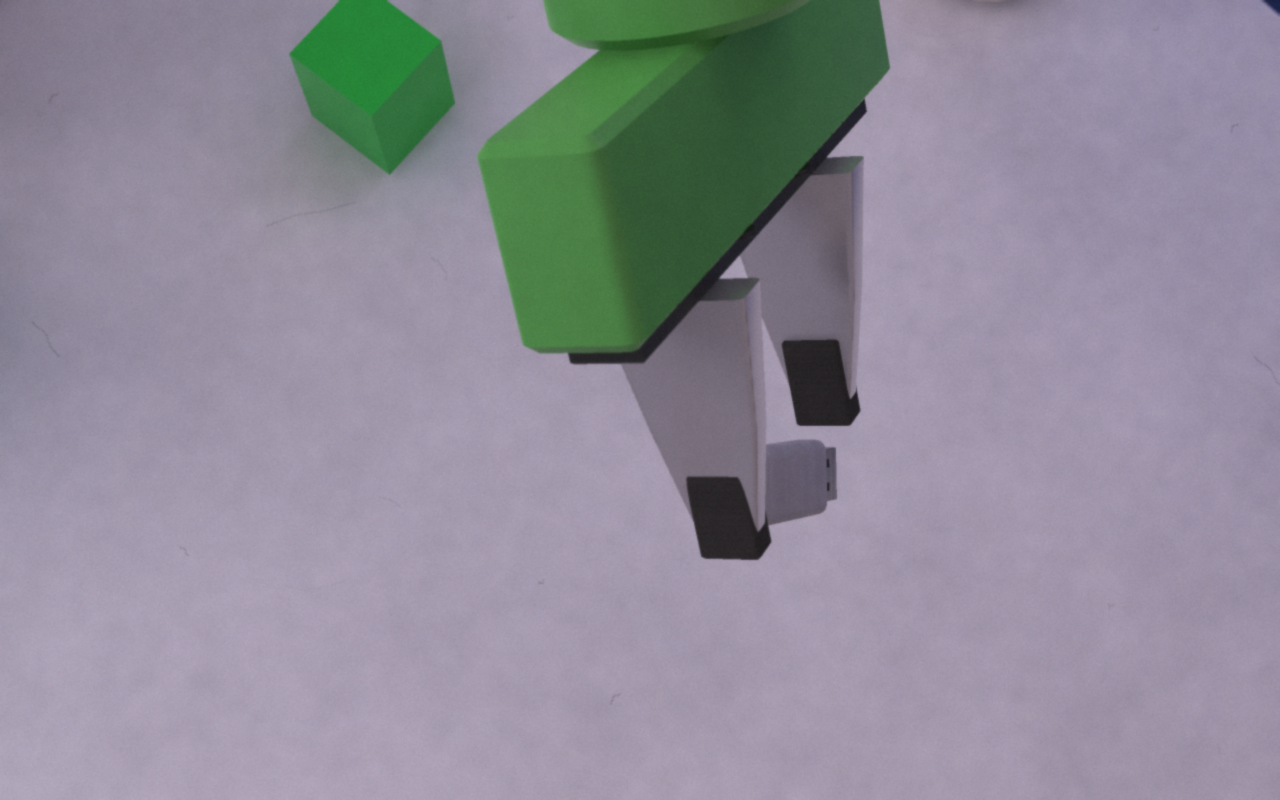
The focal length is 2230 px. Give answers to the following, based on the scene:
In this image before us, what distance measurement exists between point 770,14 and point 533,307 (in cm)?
7.5

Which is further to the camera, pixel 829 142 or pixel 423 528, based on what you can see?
pixel 423 528

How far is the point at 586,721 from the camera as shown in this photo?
2.485 ft

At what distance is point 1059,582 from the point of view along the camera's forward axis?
76.9 centimetres

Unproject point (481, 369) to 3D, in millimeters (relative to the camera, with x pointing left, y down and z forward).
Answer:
(57, -11, 797)

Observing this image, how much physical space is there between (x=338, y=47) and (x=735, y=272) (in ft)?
0.531

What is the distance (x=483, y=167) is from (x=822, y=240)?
120mm

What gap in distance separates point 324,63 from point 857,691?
0.935 feet

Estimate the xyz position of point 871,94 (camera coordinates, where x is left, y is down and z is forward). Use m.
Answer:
(-0.086, -0.113, 0.828)

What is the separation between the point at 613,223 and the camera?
0.386 metres

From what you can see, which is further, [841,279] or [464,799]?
[464,799]

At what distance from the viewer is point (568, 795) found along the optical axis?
2.460 ft

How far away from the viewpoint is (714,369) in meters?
0.438

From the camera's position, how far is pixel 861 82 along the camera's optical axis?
1.632 feet

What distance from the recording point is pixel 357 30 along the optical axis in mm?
784

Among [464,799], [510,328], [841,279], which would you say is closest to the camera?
[841,279]

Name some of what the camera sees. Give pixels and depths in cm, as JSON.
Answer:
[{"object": "block", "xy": [374, 78], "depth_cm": 77.8}]

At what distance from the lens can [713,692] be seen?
76.0cm
